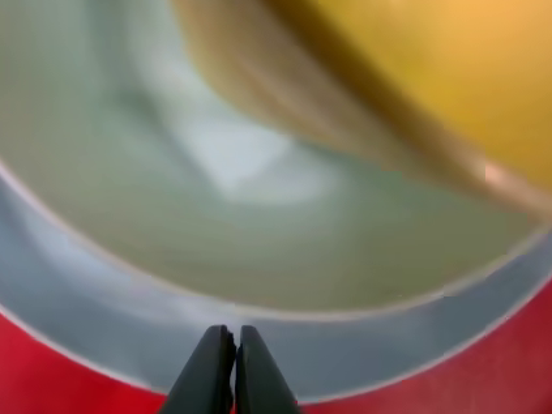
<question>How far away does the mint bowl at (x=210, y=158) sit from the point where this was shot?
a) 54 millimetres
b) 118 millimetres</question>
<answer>b</answer>
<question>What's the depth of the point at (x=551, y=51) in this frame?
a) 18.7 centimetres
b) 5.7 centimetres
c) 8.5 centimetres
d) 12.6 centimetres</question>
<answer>d</answer>
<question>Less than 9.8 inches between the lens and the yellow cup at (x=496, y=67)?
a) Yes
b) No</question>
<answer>a</answer>
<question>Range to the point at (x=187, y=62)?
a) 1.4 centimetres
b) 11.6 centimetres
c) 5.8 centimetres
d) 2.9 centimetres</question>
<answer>b</answer>
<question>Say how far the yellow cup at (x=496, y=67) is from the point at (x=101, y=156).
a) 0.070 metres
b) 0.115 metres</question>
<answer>b</answer>
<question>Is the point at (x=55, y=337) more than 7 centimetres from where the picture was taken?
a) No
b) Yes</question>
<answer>b</answer>
